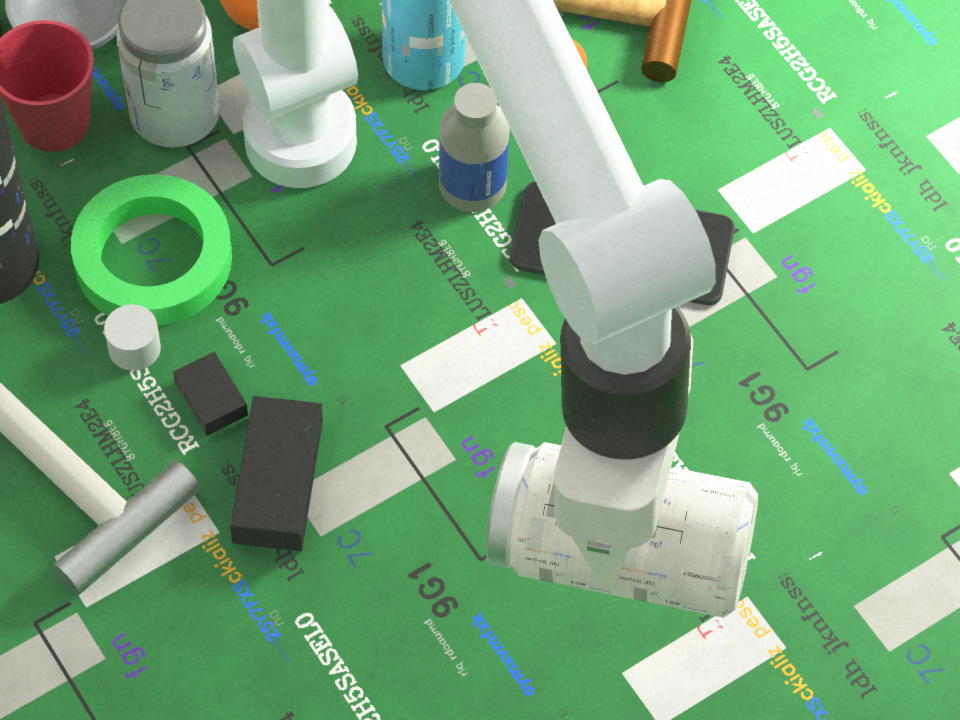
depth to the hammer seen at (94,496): 1.8 metres.
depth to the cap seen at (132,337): 1.8 metres.
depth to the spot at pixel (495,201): 1.9 metres.
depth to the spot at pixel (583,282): 1.3 metres.
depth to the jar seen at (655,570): 1.5 metres.
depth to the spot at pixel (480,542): 1.8 metres.
